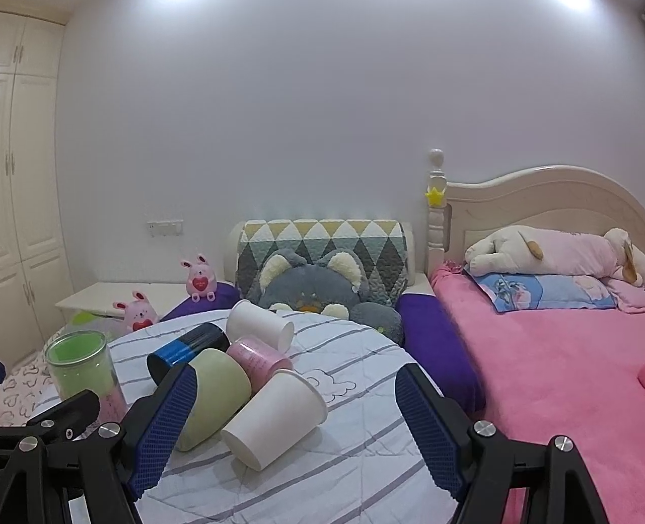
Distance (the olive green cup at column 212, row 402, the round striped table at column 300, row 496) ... 12.3 cm
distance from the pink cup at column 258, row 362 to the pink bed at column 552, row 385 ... 61.7 cm
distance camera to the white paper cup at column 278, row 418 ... 24.2 cm
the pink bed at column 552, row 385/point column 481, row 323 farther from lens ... point column 481, row 323
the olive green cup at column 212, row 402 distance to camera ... 26.5 cm
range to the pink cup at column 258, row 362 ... 33.1 cm
